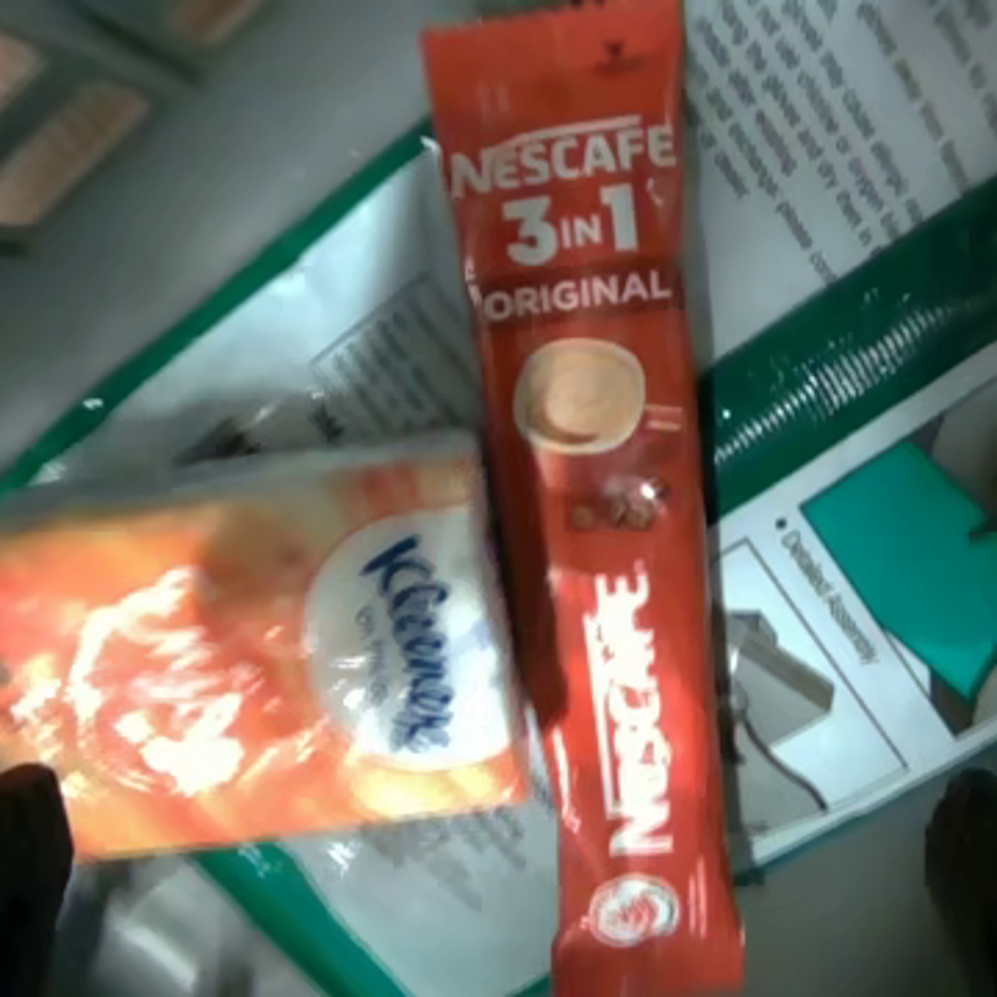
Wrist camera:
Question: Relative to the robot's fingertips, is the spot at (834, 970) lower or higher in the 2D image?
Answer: lower

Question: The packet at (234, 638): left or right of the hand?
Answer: left

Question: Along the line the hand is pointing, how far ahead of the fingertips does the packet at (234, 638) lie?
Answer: 0.028 metres

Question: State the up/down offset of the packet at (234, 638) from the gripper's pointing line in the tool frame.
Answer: up 0.003 metres

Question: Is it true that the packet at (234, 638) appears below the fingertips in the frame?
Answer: no

